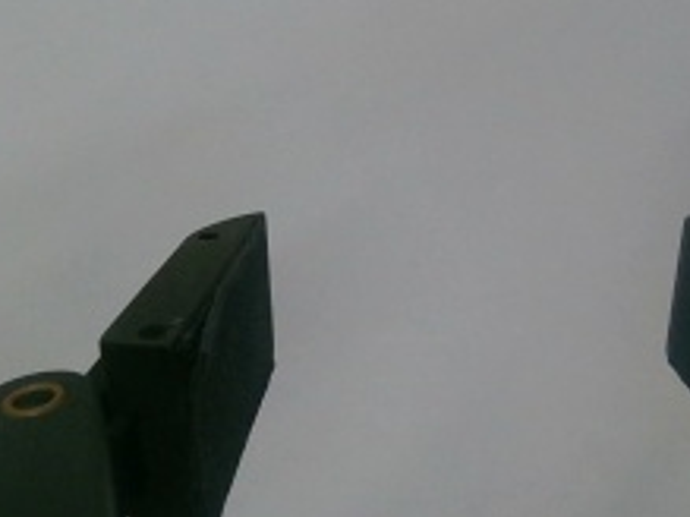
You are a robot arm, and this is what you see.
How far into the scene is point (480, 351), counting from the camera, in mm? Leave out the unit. 239
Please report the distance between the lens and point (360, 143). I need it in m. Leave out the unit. 0.28
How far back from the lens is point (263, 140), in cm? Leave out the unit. 28
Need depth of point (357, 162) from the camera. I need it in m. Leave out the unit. 0.28
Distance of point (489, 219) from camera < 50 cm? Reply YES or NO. YES
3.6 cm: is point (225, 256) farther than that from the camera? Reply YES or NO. YES
